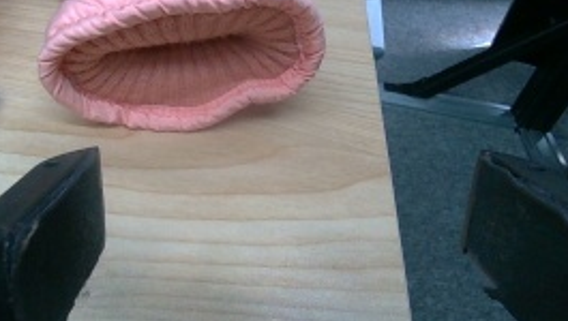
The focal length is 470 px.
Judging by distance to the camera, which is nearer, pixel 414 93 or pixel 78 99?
pixel 78 99

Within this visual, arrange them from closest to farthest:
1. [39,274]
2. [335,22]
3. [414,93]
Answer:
1. [39,274]
2. [335,22]
3. [414,93]

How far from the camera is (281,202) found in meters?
0.162

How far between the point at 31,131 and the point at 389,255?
13.3 centimetres

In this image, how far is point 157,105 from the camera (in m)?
0.172

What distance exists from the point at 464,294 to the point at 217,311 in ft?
2.780

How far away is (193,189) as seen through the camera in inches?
6.21

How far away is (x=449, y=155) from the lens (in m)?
1.143

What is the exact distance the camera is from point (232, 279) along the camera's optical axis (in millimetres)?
137

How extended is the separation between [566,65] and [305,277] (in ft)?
3.862

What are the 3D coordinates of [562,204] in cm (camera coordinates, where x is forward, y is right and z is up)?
(7.6, 4.2, -0.7)

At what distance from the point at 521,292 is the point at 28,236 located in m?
0.079

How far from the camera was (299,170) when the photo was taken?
173 millimetres

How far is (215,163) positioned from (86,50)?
58 millimetres

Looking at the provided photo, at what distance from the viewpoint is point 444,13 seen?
65.99 inches

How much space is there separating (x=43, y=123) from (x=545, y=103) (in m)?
1.254

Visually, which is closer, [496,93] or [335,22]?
[335,22]

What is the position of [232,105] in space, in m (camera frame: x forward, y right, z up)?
(0.176, -0.020, 0.021)

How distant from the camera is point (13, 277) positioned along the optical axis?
0.192 ft

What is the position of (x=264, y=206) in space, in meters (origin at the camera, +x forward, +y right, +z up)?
(0.159, -0.007, -0.016)

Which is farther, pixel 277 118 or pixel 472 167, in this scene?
pixel 472 167

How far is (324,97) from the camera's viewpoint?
207 millimetres

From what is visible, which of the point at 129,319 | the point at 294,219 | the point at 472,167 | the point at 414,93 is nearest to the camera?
the point at 129,319
